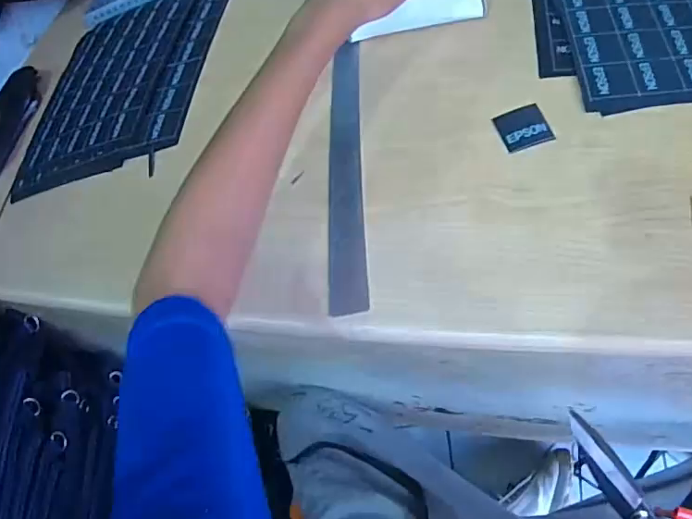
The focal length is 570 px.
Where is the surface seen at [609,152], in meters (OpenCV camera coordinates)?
(0.190, -0.080, 0.379)

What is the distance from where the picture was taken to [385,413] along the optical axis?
0.83m

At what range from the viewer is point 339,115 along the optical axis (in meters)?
0.49

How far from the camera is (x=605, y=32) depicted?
432mm

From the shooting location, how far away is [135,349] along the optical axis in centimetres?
27.6

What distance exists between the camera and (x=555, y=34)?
1.484 ft

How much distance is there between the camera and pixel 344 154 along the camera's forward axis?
461mm

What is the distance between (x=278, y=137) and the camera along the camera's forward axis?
1.184ft

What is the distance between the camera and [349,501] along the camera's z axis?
23.36 inches

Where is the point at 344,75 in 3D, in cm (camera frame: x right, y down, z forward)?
(-0.8, -17.0, 51.5)

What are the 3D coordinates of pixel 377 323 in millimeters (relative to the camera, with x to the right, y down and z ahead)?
(21, 43, 381)

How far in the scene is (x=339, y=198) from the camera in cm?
44.3
